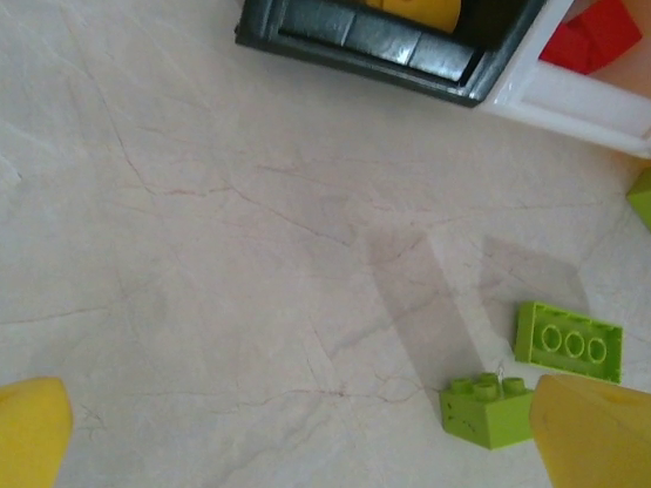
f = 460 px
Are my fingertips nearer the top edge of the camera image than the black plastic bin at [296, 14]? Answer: No.
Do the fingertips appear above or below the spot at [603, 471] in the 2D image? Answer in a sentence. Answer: In the 2D image, the fingertips are above the spot at [603, 471].
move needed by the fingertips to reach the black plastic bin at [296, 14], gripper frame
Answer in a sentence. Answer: Shift 0.0 inches left, 2.7 inches up and 5.2 inches forward.
